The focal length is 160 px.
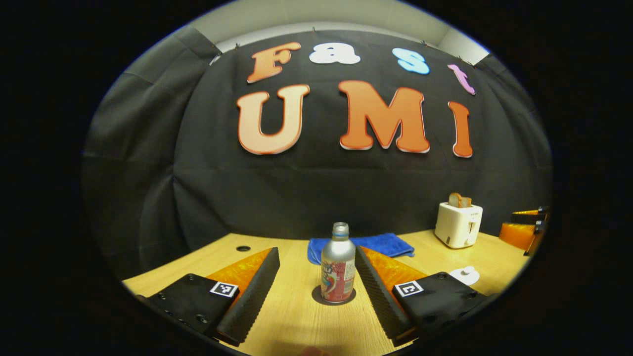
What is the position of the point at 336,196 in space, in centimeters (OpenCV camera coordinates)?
(7.7, 6.5, 59.4)

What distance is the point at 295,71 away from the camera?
568 mm

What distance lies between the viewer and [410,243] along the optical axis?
1.867 feet

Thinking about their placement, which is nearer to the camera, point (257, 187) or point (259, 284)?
point (259, 284)

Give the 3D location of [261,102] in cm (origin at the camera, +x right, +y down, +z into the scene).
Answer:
(-23.5, -38.6, 57.9)

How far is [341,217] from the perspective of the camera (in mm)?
599

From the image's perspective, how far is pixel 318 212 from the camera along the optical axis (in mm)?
598

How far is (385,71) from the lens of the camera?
1.815 ft

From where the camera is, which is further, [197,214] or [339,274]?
[197,214]

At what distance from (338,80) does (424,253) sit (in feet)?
2.925

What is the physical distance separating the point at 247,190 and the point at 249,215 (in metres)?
0.121

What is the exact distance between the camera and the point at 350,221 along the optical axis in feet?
1.971

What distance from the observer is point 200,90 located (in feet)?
1.954

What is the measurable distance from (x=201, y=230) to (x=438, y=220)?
1201mm

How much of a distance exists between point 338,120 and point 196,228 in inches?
34.61

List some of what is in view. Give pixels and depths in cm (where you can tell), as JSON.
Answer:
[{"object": "dark coaster", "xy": [317, 298], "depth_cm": 28.0}, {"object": "water bottle", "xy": [338, 267]}]

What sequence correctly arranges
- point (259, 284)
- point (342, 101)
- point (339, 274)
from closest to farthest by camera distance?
point (259, 284), point (339, 274), point (342, 101)

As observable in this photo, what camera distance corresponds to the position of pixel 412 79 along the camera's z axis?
55.6cm
